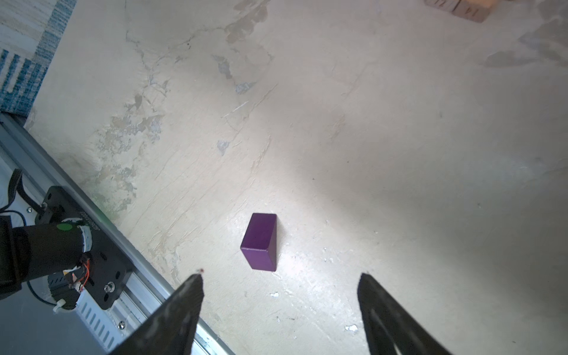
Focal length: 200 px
fingers to the purple block forward along the tool axis:
9 centimetres
required lateral move for the purple block:
Left
